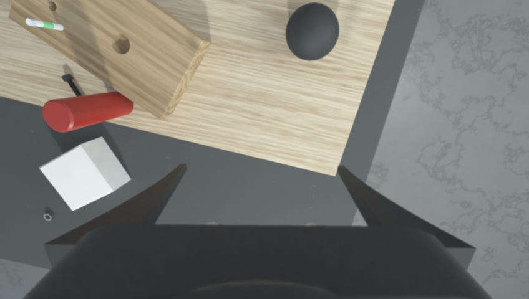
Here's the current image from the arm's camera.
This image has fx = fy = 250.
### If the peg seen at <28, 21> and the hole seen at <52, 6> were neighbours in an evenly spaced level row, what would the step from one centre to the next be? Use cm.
1.6 cm

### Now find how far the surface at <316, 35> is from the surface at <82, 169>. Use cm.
24.2 cm

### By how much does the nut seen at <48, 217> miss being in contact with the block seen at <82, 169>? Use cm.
6.5 cm

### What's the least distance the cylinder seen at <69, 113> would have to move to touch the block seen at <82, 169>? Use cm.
3.5 cm

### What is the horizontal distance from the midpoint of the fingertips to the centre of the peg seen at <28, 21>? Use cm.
20.0 cm

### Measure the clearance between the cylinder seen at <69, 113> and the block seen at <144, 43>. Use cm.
0.6 cm

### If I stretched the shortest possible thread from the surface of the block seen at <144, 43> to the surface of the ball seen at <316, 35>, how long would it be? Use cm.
6.5 cm

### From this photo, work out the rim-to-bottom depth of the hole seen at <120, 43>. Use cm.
0.8 cm

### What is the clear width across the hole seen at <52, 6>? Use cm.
0.7 cm

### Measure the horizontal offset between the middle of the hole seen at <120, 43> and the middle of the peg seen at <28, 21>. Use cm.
5.3 cm

